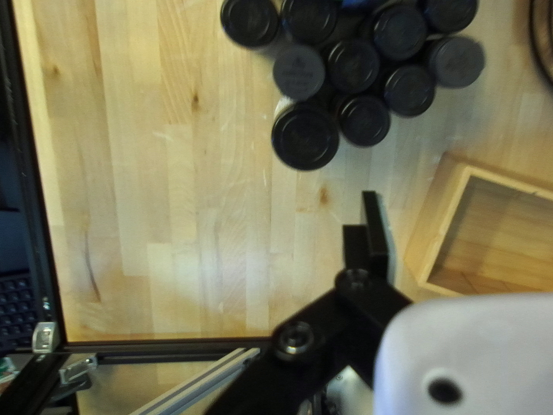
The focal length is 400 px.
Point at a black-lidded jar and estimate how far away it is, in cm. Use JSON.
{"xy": [305, 137], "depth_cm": 32.5}
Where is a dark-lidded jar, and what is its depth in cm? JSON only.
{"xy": [302, 29], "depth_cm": 31.4}
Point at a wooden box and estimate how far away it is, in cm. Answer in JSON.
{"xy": [507, 235], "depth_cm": 51.1}
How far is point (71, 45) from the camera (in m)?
0.397
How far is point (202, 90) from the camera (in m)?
0.424
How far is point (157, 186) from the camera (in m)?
0.451
